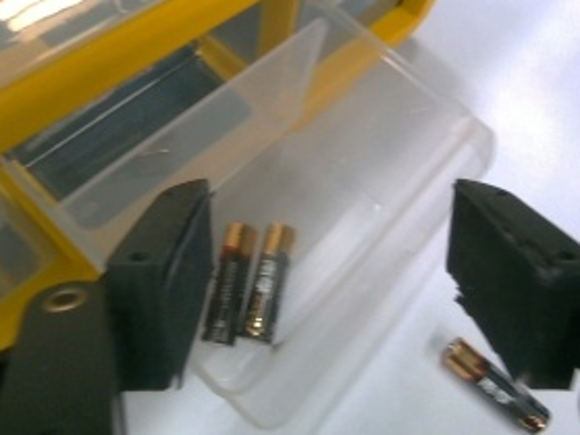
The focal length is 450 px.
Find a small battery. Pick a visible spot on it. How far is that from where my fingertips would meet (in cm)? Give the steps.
Where the fingertips would meet: at (325, 215), depth ≈ 11.4 cm
Small battery: at (269, 279), depth ≈ 18.2 cm
Ahead = object depth − fingertip depth = 18.2 − 11.4 = 6.8 cm
Right of the fingertips ≈ -1.7 cm
Down from the fingertips ≈ 3.0 cm
Distance = √(ahead² + right² + down²) = √(6.8² + (-1.7)² + 3.0²) = 7.6 cm
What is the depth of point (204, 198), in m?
0.094
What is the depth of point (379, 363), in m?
0.213
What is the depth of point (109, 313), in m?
0.068
